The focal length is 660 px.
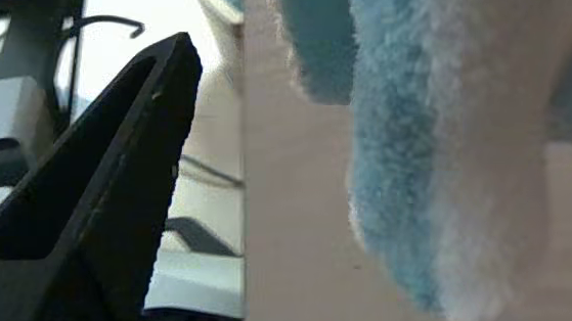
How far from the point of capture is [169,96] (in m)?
0.11

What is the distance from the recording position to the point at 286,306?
0.29 m

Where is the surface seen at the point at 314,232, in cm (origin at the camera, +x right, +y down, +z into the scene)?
(1.4, 3.2, 30.8)

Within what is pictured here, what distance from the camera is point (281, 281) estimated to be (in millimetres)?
301

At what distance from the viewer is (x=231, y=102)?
4.326ft

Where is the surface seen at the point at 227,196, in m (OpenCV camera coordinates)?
(-0.097, 0.061, 1.212)

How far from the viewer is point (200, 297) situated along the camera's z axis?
2.874ft

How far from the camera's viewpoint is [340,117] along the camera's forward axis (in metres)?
0.33

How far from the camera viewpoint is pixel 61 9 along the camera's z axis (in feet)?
1.78

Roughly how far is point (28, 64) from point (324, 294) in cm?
32.2

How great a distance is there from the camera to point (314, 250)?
0.997 feet

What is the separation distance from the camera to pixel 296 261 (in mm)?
303

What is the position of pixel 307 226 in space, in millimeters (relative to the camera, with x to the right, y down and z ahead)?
(11, 30, 310)
